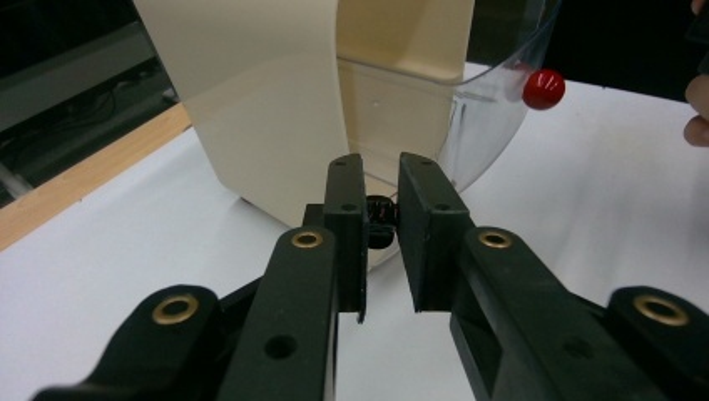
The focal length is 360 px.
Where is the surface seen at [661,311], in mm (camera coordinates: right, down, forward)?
(52, 19, 61)

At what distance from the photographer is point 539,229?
274 mm

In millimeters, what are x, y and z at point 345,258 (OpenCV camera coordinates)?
(-2, 14, 87)

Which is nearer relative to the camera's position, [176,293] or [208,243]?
[176,293]

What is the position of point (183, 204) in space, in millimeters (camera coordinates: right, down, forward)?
(-157, 3, 331)

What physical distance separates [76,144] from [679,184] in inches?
82.22

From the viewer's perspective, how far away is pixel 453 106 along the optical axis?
0.122 meters

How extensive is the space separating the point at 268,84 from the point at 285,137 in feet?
0.102

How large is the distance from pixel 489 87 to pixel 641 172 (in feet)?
0.847

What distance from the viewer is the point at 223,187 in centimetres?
34.2

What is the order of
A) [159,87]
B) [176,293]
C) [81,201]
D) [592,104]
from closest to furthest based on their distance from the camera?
[176,293] < [81,201] < [592,104] < [159,87]

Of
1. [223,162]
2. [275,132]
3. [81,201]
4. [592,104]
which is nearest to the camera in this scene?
[275,132]

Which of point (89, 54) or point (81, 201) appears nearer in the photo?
point (81, 201)

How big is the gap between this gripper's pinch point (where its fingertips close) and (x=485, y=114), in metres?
0.061

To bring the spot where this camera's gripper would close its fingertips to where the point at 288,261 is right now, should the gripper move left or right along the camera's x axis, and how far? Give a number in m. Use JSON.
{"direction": "left", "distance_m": 0.023}

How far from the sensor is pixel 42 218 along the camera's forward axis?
35.8 centimetres

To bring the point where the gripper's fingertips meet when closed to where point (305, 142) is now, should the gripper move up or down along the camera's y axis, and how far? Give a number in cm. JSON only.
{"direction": "up", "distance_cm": 3.2}

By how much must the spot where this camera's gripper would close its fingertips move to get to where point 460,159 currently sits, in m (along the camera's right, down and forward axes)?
(0.032, -0.018, 0.032)

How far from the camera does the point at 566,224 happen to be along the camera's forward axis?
0.274 meters

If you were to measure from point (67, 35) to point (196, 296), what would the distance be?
83.46 inches

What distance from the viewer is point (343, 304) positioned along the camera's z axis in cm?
8.9

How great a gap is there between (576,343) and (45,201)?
0.482 meters

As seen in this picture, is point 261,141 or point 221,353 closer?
point 221,353

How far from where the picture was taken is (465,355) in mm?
79

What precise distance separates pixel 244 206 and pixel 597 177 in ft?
0.996

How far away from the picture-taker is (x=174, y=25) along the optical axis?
19.2 centimetres

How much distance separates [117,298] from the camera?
0.878ft
